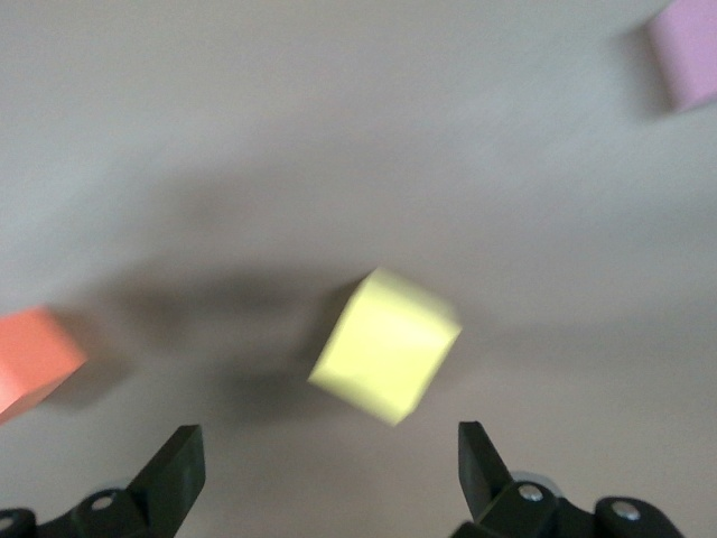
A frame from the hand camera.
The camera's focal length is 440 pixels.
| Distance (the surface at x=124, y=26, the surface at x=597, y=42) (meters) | 0.315 |
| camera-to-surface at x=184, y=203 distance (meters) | 0.314 |
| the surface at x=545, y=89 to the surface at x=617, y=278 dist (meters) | 0.134 |
